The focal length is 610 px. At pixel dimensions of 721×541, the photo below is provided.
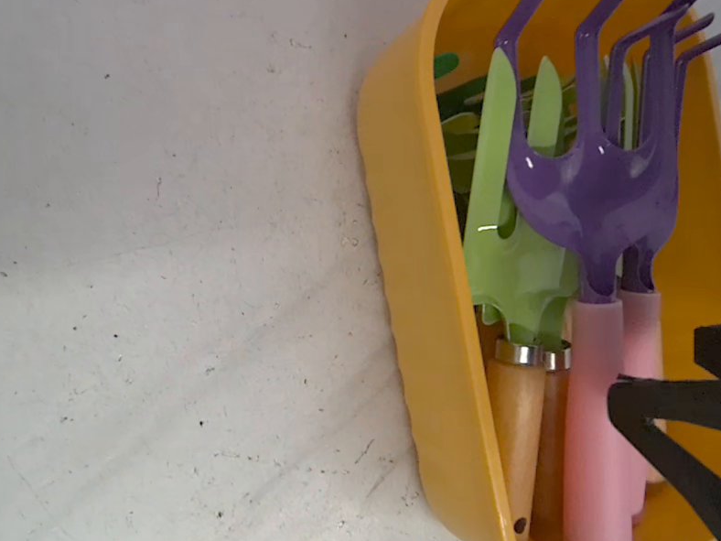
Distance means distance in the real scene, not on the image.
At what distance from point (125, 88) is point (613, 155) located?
7.52 inches

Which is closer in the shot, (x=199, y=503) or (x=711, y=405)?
(x=711, y=405)

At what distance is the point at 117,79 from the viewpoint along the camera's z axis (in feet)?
0.735

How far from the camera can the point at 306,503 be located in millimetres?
265

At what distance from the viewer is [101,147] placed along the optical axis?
0.219 meters

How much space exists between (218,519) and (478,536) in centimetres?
10.2

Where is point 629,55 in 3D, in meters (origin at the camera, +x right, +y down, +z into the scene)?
(0.105, -0.083, 0.283)

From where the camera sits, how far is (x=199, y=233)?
0.241 m

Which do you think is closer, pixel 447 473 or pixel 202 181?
pixel 202 181

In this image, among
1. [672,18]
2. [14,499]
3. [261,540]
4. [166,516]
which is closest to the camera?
[14,499]

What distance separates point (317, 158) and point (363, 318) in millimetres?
70

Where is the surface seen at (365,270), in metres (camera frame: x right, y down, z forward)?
(0.000, 0.000, 0.285)

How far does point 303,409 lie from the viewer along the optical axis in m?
0.265

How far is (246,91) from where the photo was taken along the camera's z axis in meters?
0.255

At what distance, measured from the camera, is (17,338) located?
0.658ft

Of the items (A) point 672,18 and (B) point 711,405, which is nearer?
(B) point 711,405

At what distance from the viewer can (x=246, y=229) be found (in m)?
0.253

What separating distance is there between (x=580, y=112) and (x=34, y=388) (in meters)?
0.233

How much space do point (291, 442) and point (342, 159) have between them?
0.389 feet

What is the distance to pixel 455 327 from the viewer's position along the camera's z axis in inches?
9.32

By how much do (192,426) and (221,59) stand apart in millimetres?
141

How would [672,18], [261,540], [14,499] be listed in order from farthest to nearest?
[672,18], [261,540], [14,499]

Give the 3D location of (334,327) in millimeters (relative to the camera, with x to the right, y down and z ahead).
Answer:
(-14, 24, 275)
